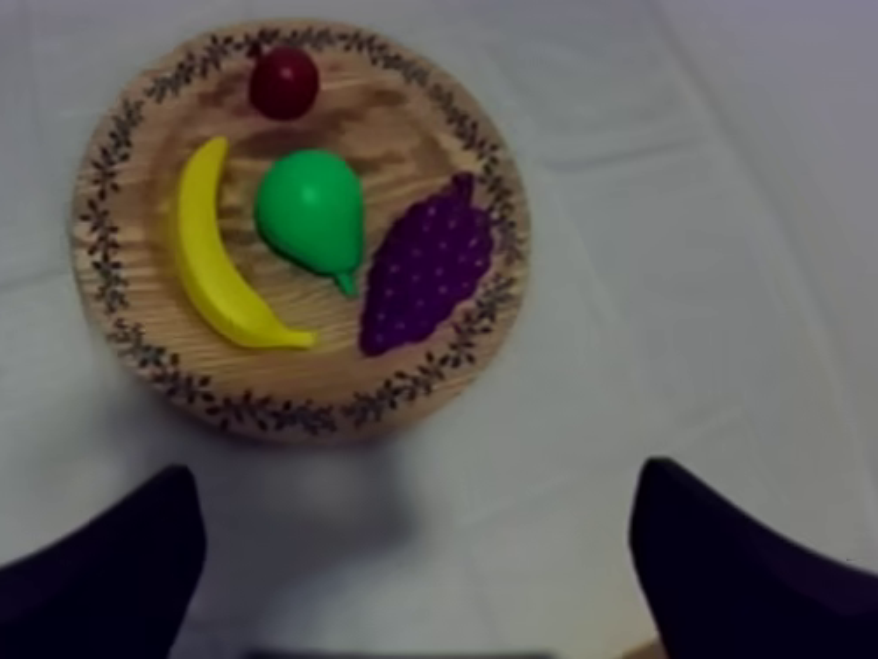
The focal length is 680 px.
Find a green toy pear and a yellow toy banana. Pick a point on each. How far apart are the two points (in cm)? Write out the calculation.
Green toy pear: at (309, 202), depth ≈ 38.3 cm
Yellow toy banana: at (235, 312), depth ≈ 37.1 cm
Offset in the image plane ≈ 7.5 cm
Depth offset = 38.3 - 37.1 = 1.2 cm
Distance = √(offset in the image plane² + depth offset²) = √(7.5² + 1.2²) = 7.6 cm
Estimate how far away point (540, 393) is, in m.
0.45
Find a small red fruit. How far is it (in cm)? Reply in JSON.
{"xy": [284, 79], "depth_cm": 41.0}
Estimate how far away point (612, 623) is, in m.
0.43
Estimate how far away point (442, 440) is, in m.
0.42
